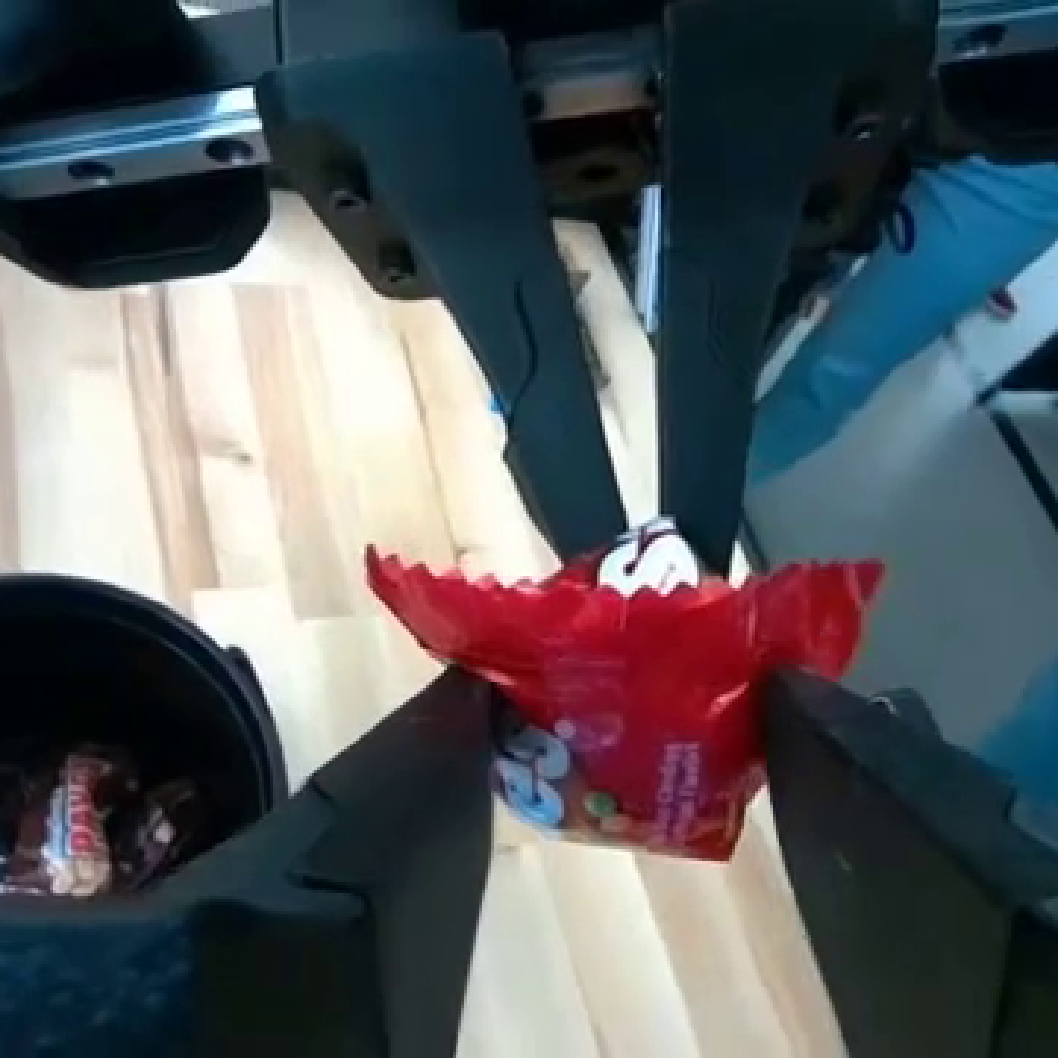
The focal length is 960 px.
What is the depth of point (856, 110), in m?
0.108
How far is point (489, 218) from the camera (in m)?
0.109
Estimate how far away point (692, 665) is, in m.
0.099
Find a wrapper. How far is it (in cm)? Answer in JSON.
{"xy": [627, 648], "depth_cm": 9.7}
